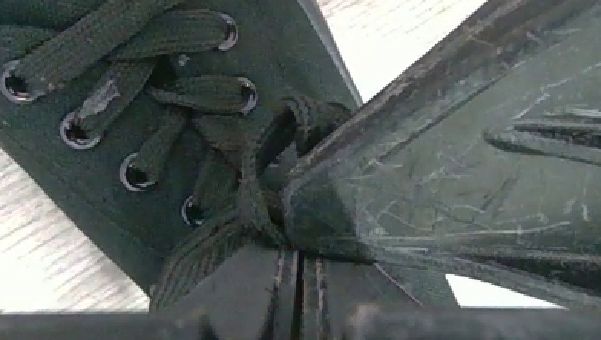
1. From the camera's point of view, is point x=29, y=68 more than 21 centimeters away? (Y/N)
N
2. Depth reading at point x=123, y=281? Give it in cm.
Approximately 20.6 centimeters.
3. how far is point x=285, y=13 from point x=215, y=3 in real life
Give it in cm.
~2.0 centimeters
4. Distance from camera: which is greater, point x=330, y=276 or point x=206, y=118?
The more distant is point x=206, y=118.
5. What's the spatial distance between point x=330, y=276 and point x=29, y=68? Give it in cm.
About 8.0 centimeters.
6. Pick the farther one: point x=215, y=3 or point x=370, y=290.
Point x=215, y=3 is the farther one.
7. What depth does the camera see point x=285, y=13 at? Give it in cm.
About 16.5 centimeters.
